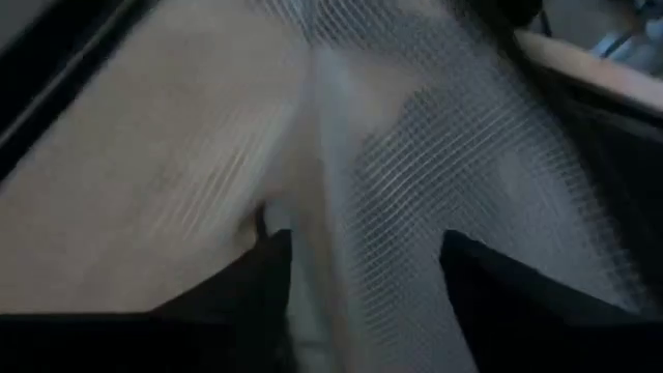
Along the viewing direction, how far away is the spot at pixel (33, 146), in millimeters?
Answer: about 242 mm
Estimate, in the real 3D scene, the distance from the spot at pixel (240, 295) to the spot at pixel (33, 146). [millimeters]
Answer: about 274 mm
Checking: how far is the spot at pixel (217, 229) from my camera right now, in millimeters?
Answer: about 246 mm
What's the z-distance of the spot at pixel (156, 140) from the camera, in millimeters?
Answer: about 269 mm
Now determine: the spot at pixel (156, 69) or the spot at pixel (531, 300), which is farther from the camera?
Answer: the spot at pixel (156, 69)
